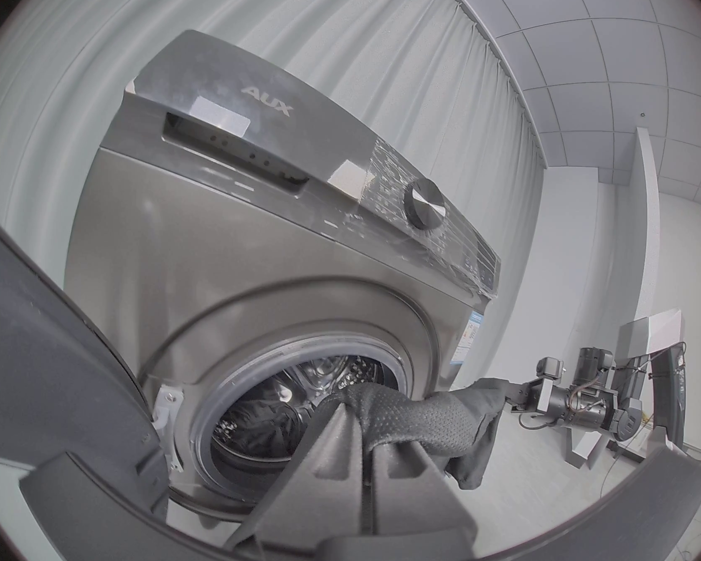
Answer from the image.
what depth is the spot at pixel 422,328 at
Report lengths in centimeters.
30.5 centimetres
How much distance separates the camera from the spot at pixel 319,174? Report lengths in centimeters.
16.2 centimetres
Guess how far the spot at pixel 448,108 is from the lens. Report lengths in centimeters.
89.6 centimetres
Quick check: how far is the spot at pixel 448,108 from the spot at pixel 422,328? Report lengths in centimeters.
122.2 centimetres
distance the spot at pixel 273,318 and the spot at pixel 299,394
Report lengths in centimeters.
48.7 centimetres
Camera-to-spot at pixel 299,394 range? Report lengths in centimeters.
57.7 centimetres
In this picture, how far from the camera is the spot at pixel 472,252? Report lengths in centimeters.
31.4 centimetres
